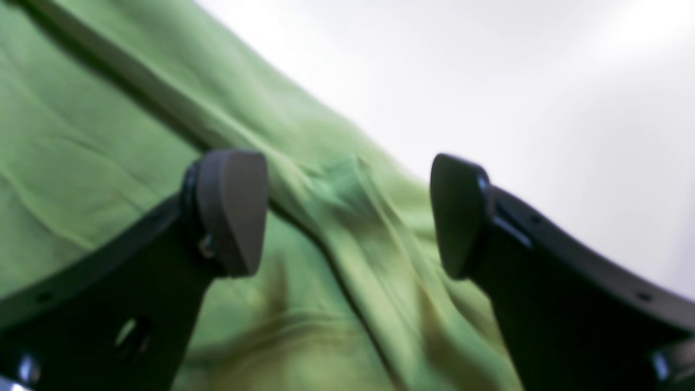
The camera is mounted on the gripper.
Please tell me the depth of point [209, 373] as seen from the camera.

approx. 13.8 cm

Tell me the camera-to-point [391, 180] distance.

approx. 14.3 cm

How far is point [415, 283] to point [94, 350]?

approx. 11.1 cm

